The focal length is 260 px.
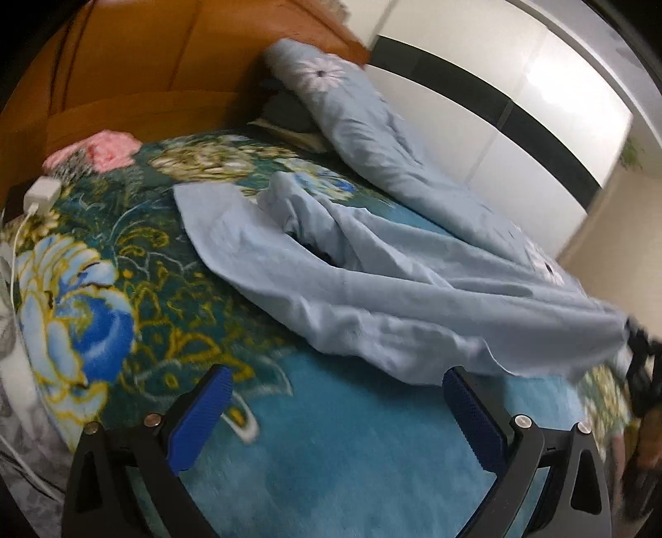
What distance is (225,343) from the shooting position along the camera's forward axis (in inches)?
6.79

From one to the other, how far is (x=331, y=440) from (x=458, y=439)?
4.79 inches

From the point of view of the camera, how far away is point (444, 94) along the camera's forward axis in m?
1.232

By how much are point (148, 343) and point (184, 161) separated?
38.3 cm

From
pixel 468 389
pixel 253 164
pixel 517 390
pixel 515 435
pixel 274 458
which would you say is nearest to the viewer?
pixel 515 435

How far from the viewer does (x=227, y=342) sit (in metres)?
0.174

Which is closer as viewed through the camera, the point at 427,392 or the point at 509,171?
the point at 427,392

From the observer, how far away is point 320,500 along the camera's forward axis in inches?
4.61

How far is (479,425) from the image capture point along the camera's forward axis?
72 mm

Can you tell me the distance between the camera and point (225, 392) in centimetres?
9.7

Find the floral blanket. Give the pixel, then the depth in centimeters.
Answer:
[124, 290], 15.8 centimeters

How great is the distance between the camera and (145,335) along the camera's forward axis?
0.475ft

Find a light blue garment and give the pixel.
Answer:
(352, 290)

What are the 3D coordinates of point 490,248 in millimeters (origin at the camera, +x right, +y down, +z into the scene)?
(417, -112, 581)

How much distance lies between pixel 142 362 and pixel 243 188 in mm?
320

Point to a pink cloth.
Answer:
(108, 149)

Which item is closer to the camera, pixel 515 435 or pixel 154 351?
pixel 515 435

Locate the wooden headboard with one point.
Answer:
[145,83]

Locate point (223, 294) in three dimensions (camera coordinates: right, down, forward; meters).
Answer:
(-0.096, 0.003, 0.205)

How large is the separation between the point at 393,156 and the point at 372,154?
0.225ft

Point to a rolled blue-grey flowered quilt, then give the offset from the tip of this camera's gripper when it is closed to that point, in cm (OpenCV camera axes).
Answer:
[393,166], offset (15.1, -35.1, 44.6)

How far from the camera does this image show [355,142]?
55.3 centimetres
